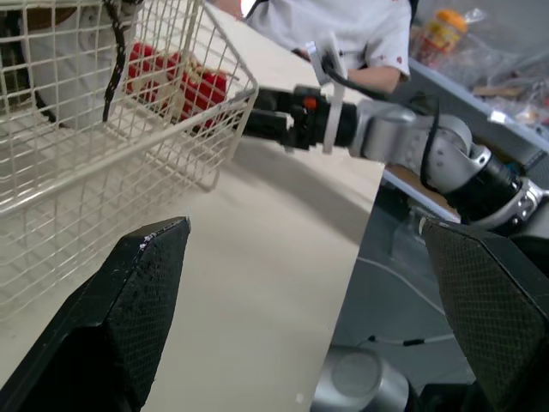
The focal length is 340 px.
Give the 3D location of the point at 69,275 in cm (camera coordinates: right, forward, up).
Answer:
(-12.8, 21.0, -4.3)

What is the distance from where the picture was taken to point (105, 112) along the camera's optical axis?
0.21 metres

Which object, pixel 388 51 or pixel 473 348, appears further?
pixel 388 51

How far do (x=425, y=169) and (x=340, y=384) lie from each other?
0.25 meters

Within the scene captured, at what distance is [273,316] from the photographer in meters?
0.25

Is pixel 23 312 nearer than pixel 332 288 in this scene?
Yes

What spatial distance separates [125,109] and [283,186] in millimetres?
178

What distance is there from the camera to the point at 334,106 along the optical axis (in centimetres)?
32.7

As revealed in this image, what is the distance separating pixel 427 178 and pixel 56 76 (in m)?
0.32

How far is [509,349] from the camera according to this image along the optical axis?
6.5 cm

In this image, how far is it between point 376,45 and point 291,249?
0.93 m

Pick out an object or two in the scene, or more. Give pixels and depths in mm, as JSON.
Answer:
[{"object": "white shirt", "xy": [343, 26], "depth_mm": 991}]

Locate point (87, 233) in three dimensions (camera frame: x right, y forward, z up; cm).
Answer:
(-12.9, 23.1, -1.9)

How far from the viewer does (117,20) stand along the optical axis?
0.18 m

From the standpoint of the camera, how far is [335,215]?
36.9 cm

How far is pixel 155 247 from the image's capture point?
0.07 meters

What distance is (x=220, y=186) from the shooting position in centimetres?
32.6
